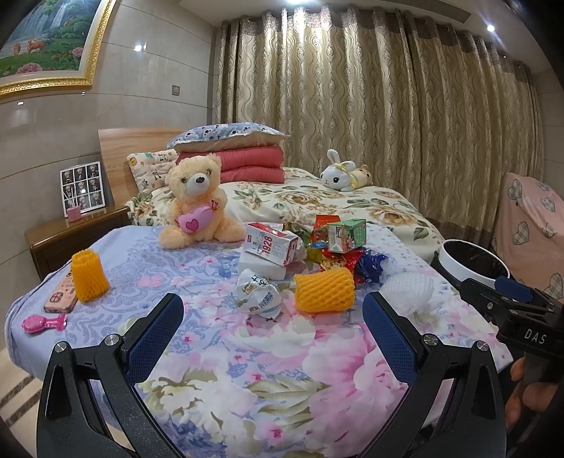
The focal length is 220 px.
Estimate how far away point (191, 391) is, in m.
0.157
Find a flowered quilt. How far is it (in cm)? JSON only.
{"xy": [296, 201], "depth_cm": 77.7}
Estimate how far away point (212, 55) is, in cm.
164.4
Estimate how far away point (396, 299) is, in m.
0.235
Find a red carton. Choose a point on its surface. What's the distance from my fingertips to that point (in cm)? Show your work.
Where the fingertips would meet: pixel (271, 288), depth ≈ 13.1 cm
Red carton: pixel (273, 245), depth ≈ 35.3 cm
Ahead = object depth - fingertip depth = 35.3 - 13.1 = 22.2 cm
Right of the fingertips ≈ 0.3 cm
Down from the fingertips ≈ -1.2 cm
Total distance = sqrt(ahead^2 + right^2 + down^2) = sqrt(22.2^2 + 0.3^2 + (-1.2)^2) = 22.2 cm
